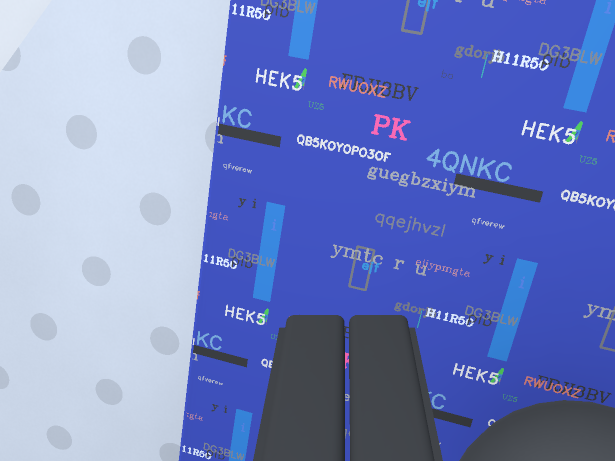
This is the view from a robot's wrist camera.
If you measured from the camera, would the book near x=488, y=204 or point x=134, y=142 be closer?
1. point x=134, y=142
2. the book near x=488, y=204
2

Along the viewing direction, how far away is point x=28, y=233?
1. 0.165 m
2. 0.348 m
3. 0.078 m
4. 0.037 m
1

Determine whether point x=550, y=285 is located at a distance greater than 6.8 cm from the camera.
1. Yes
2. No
1

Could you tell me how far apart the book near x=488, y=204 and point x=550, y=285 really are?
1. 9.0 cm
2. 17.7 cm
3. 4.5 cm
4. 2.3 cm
4

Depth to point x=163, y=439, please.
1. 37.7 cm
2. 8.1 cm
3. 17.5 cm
3

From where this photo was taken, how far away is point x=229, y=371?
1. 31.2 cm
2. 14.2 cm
2

